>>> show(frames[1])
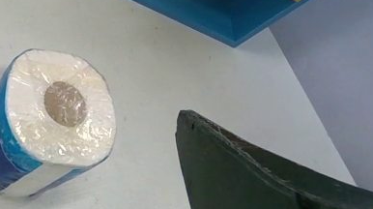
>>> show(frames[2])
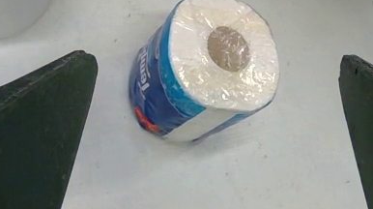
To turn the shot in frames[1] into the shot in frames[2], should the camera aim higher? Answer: no
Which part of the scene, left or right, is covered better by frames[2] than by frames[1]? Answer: left
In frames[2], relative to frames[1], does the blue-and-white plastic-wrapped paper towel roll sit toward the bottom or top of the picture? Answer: top
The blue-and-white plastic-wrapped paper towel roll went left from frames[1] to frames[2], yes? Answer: no
